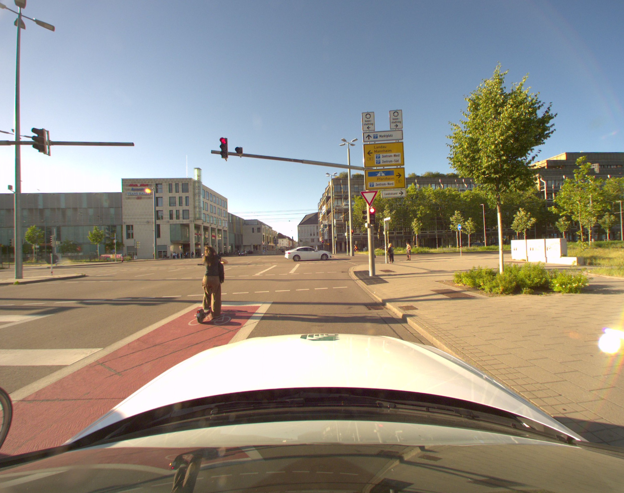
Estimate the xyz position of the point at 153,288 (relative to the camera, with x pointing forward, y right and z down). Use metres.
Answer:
(8.98, -6.25, 1.64)

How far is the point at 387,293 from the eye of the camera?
7.15 meters

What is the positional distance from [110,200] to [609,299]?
8220 centimetres

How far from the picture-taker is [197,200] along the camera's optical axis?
62.3 meters

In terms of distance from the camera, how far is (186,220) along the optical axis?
6152cm

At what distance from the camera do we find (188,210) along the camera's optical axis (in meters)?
61.8

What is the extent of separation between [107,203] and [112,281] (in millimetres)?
67067

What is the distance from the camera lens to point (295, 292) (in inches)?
301

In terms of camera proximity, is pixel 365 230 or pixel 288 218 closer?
pixel 288 218

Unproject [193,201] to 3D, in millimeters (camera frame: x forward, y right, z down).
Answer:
(62835, -33031, -11557)

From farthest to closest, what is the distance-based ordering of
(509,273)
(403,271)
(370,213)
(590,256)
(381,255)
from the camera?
(370,213) → (381,255) → (590,256) → (403,271) → (509,273)

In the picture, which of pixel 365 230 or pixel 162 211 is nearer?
pixel 162 211

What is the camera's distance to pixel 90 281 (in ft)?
37.3

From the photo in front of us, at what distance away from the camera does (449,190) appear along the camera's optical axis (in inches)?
2238

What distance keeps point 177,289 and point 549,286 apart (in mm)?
11620

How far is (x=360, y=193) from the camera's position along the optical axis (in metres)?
11.3

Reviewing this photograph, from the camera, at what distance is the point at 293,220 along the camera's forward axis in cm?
3701

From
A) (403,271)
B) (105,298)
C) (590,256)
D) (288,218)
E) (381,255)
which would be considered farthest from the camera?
(288,218)

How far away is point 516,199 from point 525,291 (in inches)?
2798

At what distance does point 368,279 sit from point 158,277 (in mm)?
10867

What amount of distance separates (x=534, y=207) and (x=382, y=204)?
4154 centimetres

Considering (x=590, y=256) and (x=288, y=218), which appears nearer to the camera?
(x=590, y=256)

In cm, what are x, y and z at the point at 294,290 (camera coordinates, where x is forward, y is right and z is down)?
(802, -75, 153)
